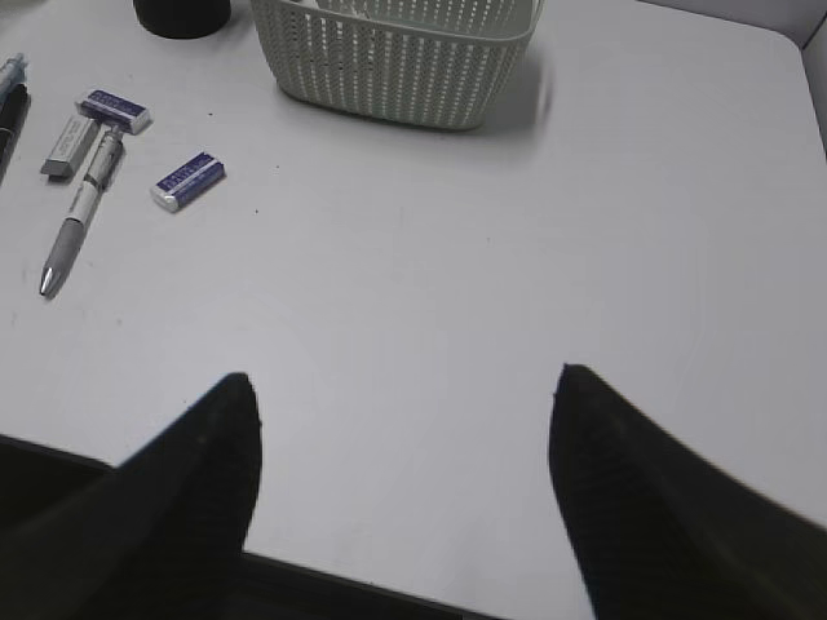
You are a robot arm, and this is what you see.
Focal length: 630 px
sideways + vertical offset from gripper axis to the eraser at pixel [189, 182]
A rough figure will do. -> left by 14cm; down by 4cm
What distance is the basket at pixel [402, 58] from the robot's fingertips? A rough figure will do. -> approximately 36cm
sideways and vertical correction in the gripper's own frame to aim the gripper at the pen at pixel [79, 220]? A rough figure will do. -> left by 20cm; down by 6cm
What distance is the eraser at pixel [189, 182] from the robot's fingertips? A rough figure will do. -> approximately 35cm
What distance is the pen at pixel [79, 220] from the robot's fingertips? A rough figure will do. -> approximately 36cm
